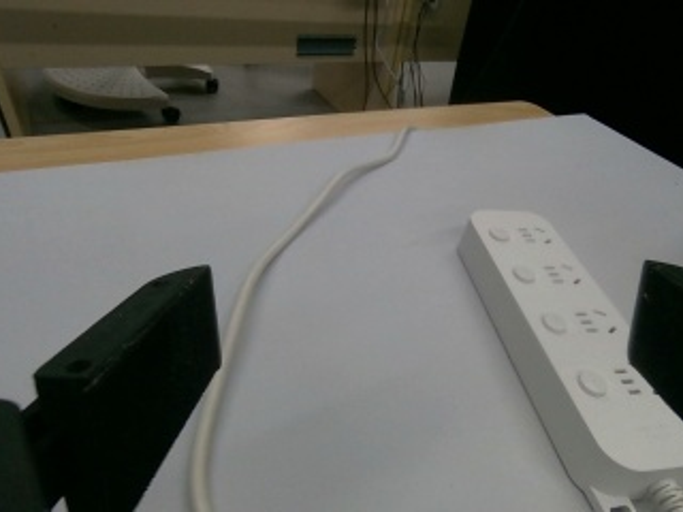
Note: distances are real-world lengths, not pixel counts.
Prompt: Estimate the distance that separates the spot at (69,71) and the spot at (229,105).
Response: 21.0 in.

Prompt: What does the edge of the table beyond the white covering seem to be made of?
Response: Light-coloured wood

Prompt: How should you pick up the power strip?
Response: Grip it across its narrow width by the sides, keeping clear of the sockets and not pulling on its cord.

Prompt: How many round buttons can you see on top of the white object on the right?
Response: There are four round buttons.

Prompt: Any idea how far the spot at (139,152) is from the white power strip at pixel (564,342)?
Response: 14.8 in.

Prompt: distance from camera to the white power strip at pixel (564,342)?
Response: 9.6 in.

